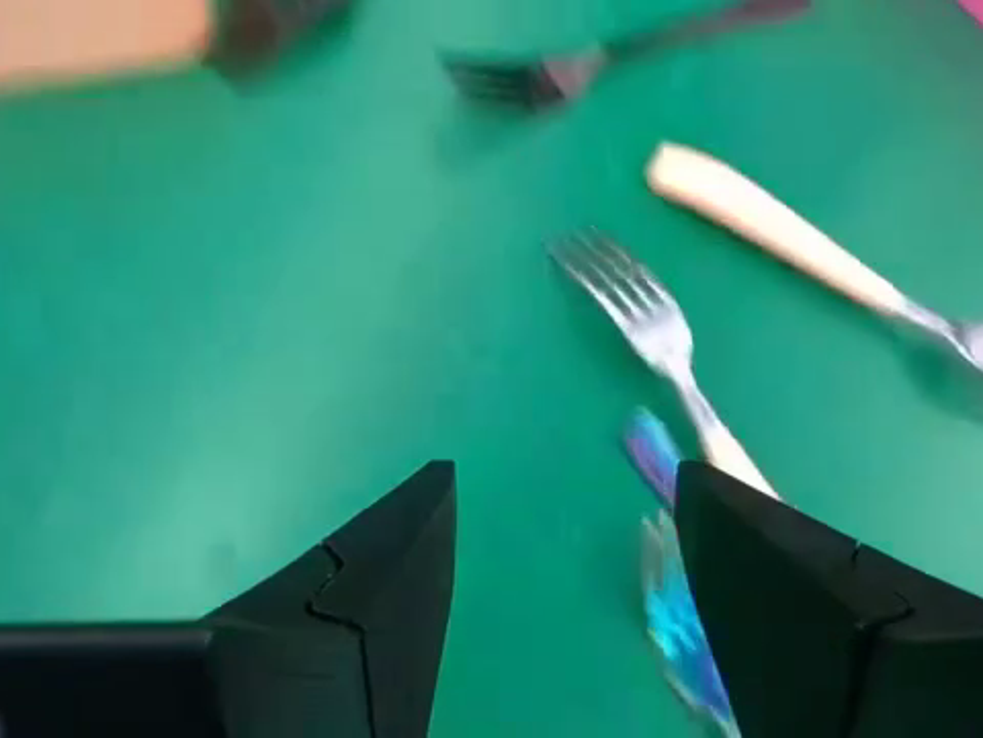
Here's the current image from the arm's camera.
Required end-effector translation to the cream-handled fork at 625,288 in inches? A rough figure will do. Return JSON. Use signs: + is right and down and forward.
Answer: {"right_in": 1, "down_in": 0, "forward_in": 5}
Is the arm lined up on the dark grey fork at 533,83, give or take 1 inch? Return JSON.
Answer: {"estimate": false}
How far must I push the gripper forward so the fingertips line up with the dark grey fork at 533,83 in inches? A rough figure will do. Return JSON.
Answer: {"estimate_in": 8}
